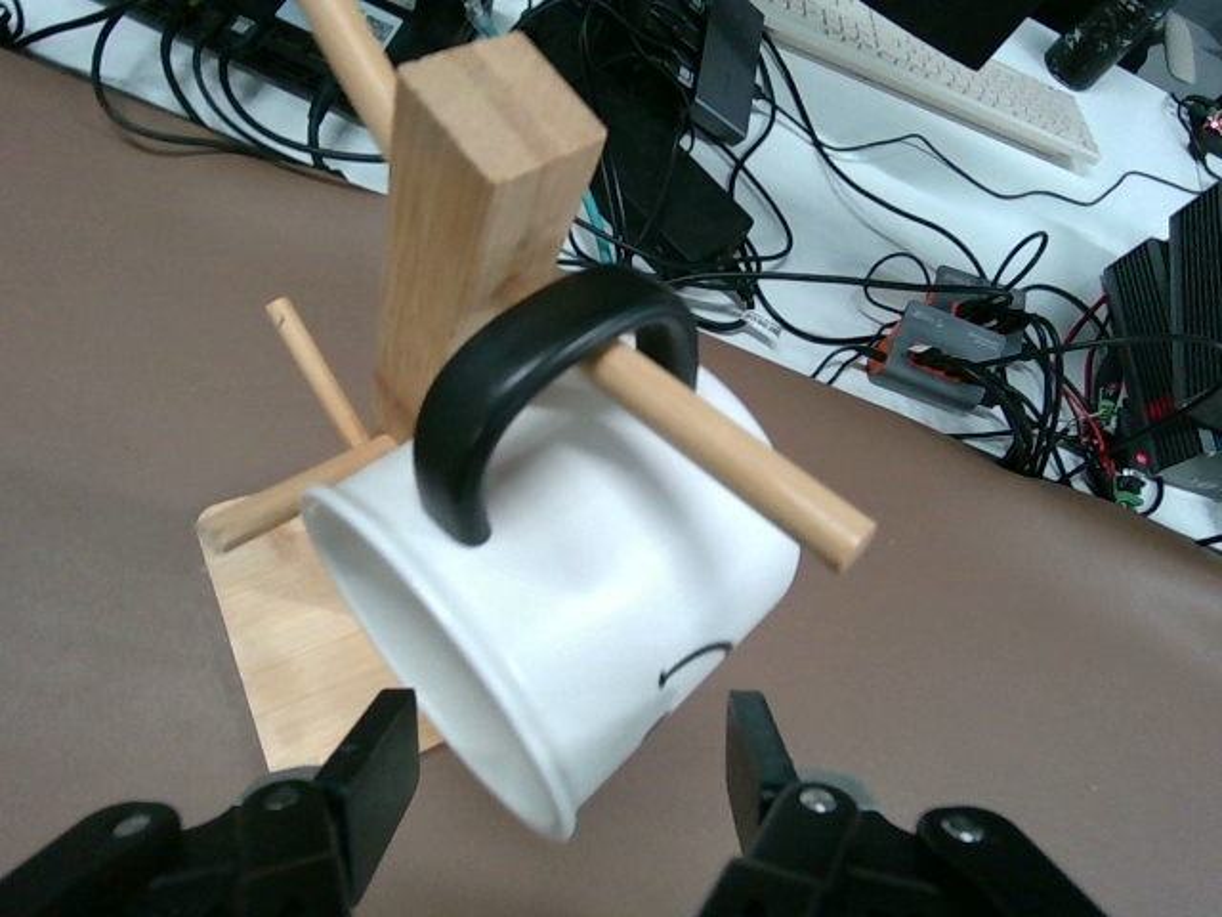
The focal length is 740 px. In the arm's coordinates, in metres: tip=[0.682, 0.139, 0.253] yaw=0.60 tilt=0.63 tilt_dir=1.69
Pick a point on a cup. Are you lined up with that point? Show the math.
Cup: pixel (545, 640)
Going straight down, the gripper lands at: (570, 746)
Offset right in the image ~ -0.014 m
Offset up in the image ~ 0.015 m
Image right, in the arm's axes = (cos(yaw), sin(yaw)) = (cos(0.60), sin(0.60)) = (0.825, 0.565)
Image up, in the arm's axes = (-sin(yaw), cos(yaw)) = (-0.565, 0.825)
Move = offset right * image right + offset up * image up = -0.014 * (0.825, 0.565) + 0.015 * (-0.565, 0.825) = (-0.020, 0.004) m
Target = tip + move = (0.682, 0.139) + (-0.020, 0.004) = (0.662, 0.143) m
Distance to move = sqrt((-0.020)**2 + 0.004**2) = 0.02040 m
Lined up (within 0.02 m)? 0.02040 >= 0.02, so no
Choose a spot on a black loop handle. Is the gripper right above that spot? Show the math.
Black loop handle: pixel (562, 323)
Going straight down, the gripper lands at: (570, 746)
Offset right in the image ~ -0.020 m
Offset up in the image ~ 0.060 m
Image right, in the arm's axes = (cos(yaw), sin(yaw)) = (cos(0.60), sin(0.60)) = (0.825, 0.565)
Image up, in the arm's axes = (-sin(yaw), cos(yaw)) = (-0.565, 0.825)
Move = offset right * image right + offset up * image up = -0.020 * (0.825, 0.565) + 0.060 * (-0.565, 0.825) = (-0.050, 0.038) m
Target = tip + move = (0.682, 0.139) + (-0.050, 0.038) = (0.632, 0.177) m
Distance to move = sqrt((-0.050)**2 + 0.038**2) = 0.063 m
Lined up (within 0.02 m)? 0.063 >= 0.02, so no
